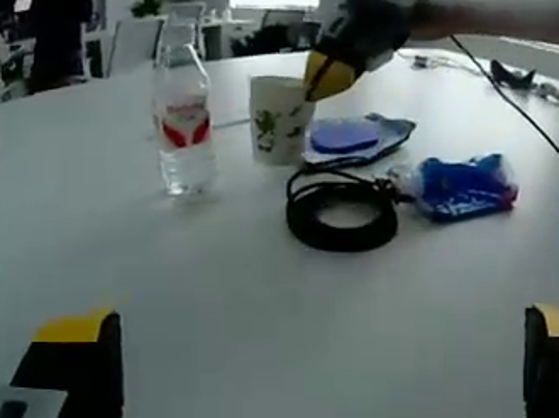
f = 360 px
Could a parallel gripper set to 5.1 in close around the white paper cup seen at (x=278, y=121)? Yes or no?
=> yes
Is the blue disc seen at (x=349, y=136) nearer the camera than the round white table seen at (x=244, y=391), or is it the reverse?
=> The round white table is the nearer one.
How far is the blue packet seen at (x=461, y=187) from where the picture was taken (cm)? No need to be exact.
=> Its depth is about 39 cm.
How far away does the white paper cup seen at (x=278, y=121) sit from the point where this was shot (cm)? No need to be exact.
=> 33 cm from the camera.
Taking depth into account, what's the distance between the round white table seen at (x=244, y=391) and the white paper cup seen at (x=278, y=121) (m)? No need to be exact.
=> Estimated: 0.23 m.
